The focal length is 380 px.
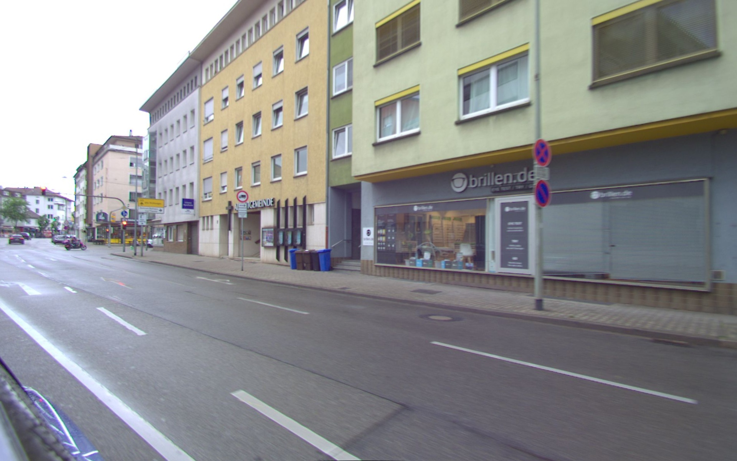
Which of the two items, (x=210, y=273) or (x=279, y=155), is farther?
(x=279, y=155)

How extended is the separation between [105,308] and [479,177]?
10253 millimetres

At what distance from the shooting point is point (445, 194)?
41.9 ft

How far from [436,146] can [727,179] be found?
22.1 ft

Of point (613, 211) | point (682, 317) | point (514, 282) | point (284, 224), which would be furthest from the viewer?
point (284, 224)

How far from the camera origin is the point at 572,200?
9.77 m

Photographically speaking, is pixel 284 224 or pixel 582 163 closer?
pixel 582 163

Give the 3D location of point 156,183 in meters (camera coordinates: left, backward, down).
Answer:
(21.02, -39.11, -4.59)

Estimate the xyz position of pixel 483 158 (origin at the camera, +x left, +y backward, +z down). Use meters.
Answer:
(-3.45, -10.91, -1.96)

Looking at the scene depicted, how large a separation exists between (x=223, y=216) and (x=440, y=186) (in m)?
19.3

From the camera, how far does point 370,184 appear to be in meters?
15.6

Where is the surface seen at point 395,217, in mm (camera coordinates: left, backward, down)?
(-1242, -14486, -419)

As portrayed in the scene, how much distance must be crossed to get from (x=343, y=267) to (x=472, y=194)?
7292 mm

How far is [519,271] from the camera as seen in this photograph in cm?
1075

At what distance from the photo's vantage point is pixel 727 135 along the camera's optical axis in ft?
25.3

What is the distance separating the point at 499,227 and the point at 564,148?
2747mm

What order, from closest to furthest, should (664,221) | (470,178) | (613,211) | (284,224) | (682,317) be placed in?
1. (682,317)
2. (664,221)
3. (613,211)
4. (470,178)
5. (284,224)

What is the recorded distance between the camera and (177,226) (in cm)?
3490

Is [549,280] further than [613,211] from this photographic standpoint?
Yes

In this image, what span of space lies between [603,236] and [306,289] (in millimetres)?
8653

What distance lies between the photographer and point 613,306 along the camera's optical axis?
8.60 meters

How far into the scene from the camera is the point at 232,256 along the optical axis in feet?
83.6

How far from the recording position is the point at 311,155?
61.1ft
